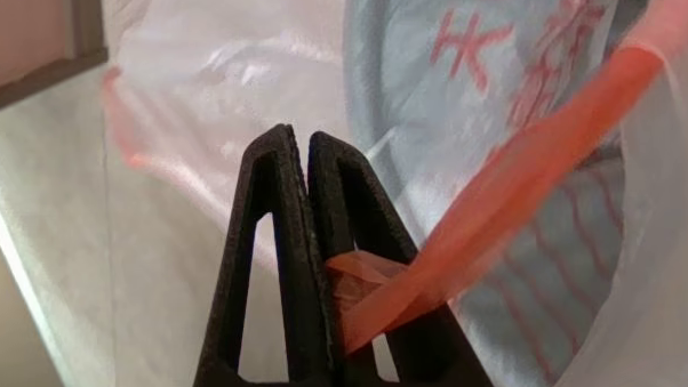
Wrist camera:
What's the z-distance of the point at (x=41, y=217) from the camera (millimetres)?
approx. 941 millimetres
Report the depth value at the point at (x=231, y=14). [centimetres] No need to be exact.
approx. 41 centimetres
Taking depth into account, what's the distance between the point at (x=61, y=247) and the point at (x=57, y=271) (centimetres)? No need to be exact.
approx. 6 centimetres
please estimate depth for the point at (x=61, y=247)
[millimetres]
approx. 943 millimetres
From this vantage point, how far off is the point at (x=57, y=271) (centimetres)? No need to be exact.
approx. 98 centimetres
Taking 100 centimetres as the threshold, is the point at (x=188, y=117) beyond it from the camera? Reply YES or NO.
NO
